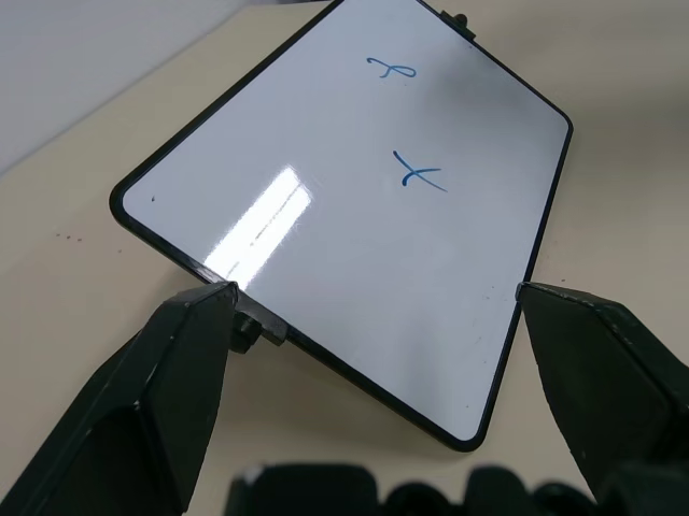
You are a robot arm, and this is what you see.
> depth check: the point at x=256, y=291 beyond the point at x=511, y=272?
a) Yes
b) No
b) No
> If I'm looking through this camera, how far away is the point at x=572, y=188?
a) 14 centimeters
b) 30 centimeters
c) 61 centimeters
b) 30 centimeters
> Where along the depth axis is the point at x=409, y=82, counting from the camera?
a) 28 centimeters
b) 15 centimeters
c) 100 centimeters
d) 53 centimeters
a) 28 centimeters
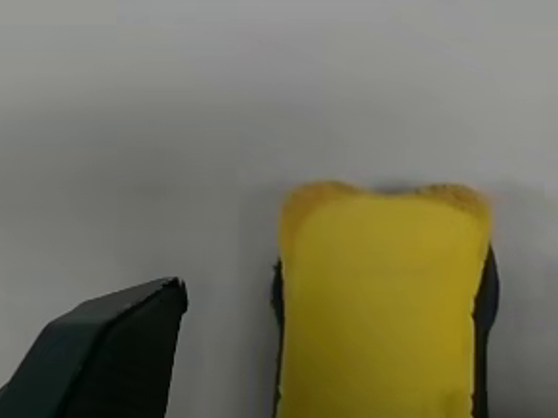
> depth check: the point at x=388, y=363 beyond the point at x=165, y=144?
a) No
b) Yes
a) No
> If I'm looking through this camera, how far away is the point at x=451, y=361?
a) 18 centimeters
b) 10 centimeters
b) 10 centimeters
> Where along the depth axis is the point at x=421, y=132, counting from the camera?
a) 51 centimeters
b) 27 centimeters
c) 14 centimeters
c) 14 centimeters
